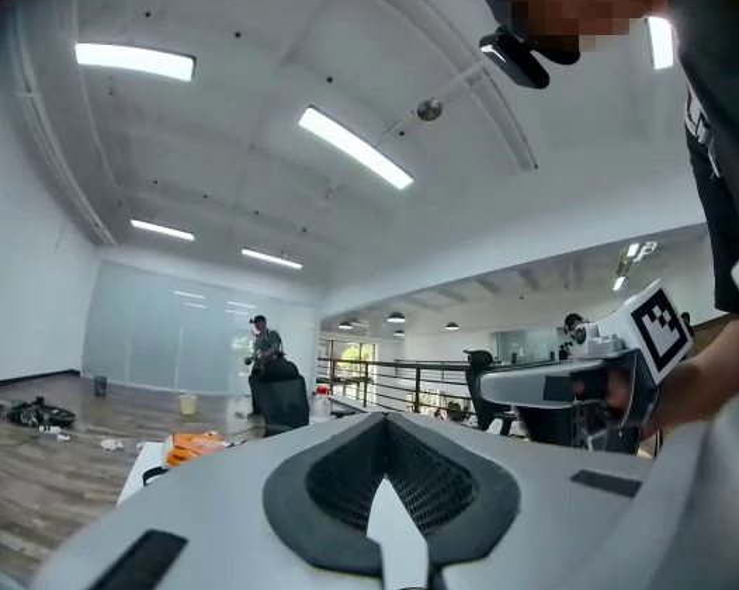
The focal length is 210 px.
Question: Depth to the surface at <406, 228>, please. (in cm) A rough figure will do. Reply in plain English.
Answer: From where the picture was taken, the surface at <406, 228> is about 385 cm away.

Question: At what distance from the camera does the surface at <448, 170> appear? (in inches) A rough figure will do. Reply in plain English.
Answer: From where the picture was taken, the surface at <448, 170> is about 111 in away.

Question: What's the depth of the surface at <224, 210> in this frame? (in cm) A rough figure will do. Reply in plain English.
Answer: The distance between the lens and the surface at <224, 210> is 383 cm.

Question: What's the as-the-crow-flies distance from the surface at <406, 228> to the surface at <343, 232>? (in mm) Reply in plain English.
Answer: Between the surface at <406, 228> and the surface at <343, 232>, the distance is 1594 mm.

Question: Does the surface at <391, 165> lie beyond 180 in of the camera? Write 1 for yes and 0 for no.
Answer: 0

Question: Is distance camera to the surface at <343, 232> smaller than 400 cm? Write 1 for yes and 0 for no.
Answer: 0

